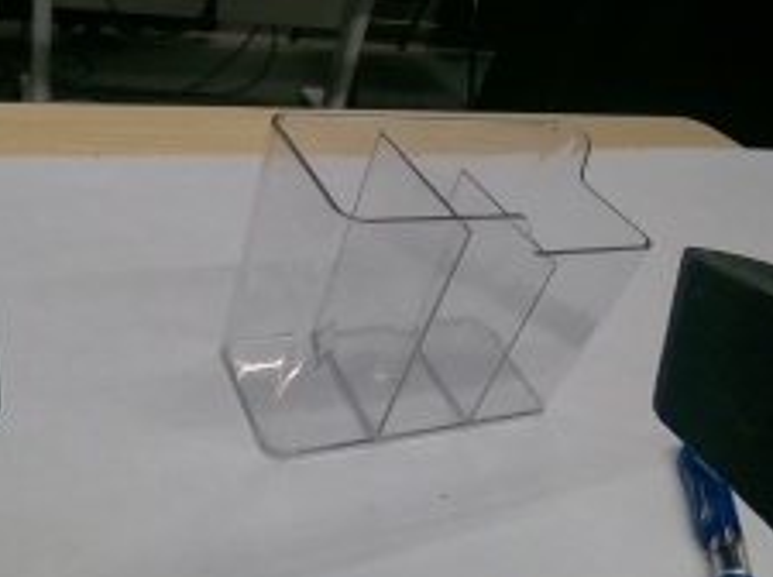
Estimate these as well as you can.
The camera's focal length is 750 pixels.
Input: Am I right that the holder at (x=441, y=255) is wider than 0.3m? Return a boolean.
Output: False
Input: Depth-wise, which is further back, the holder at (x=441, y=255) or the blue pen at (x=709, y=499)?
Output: The blue pen.
